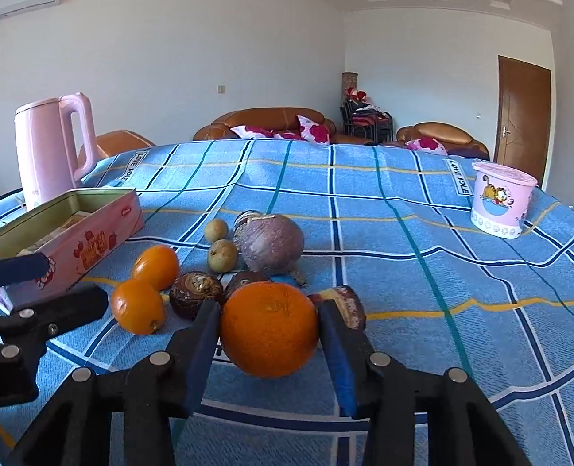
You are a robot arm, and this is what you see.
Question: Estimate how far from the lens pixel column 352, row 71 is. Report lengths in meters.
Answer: 3.941

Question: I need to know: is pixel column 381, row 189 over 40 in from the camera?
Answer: No

